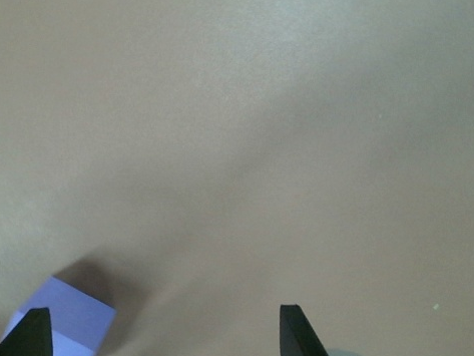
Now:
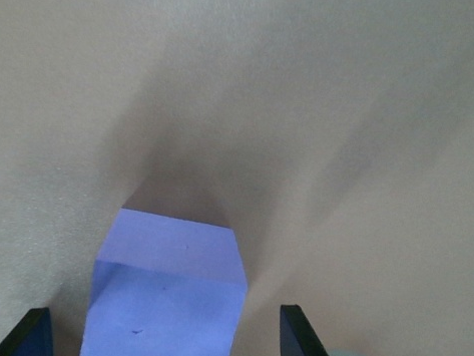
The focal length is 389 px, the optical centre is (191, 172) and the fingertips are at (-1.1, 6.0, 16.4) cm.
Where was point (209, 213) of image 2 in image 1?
[105, 295]
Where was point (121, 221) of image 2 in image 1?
[48, 285]
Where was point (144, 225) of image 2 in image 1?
[60, 293]
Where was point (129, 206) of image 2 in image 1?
[58, 277]
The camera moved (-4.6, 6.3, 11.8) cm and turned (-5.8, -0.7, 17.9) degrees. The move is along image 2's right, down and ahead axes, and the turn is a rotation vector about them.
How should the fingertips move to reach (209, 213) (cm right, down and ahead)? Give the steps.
Same point in image 1: (105, 295)
Lens distortion: small
Without the rotation = (105, 295) rotated by (5.8, 0.7, -17.9) degrees = (147, 272)
Disparity in x = 147 − 209 = -62 px
Pixels from centre = 147 − 191 = -44 px
Depth = (focal length × move right − pixels from centre × move ahead) ÷ disparity = (389 × (-4.6) − (-44) × 11.8) ÷ (-62) = (-1789.4 − (-519.2)) ÷ (-62) = -1270.2 ÷ (-62) = 20.5 cm
Right of the camera = (x − centre x) × depth ÷ focal length = (209 − 191) × 20.5 ÷ 389 = 0.9 cm
Down from the camera = (y − centre y) × depth ÷ focal length = (213 − 172) × 20.5 ÷ 389 = 2.2 cm
Offset = (right, down, depth) − fingertips = (0.9, 2.2, 20.5) − (-1.1, 6.0, 16.4) = (2.0, -3.8, 4.1) cm
Between the fingers? no
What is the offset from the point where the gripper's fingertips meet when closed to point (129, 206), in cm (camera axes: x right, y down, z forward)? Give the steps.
Same point in image 1: (58, 277)
Lens distortion: small
Without the rotation = (58, 277) rotated by (5.8, 0.7, -17.9) degrees = (98, 270)
Disparity in y = 270 − 206 = 64 px
Pixels from centre = 270 − 172 = 98 px
Depth = (focal length × move down − pixels from centre × move ahead) ÷ disparity = (389 × 6.3 − 98 × 11.8) ÷ 64 = (2450.7 − 1156.4) ÷ 64 = 1294.3 ÷ 64 = 20.2 cm
Right of the camera = (x − centre x) × depth ÷ focal length = (129 − 191) × 20.2 ÷ 389 = -3.2 cm
Down from the camera = (y − centre y) × depth ÷ focal length = (206 − 172) × 20.2 ÷ 389 = 1.8 cm
Offset = (right, down, depth) − fingertips = (-3.2, 1.8, 20.2) − (-1.1, 6.0, 16.4) = (-2.1, -4.2, 3.8) cm
Between the fingers? no
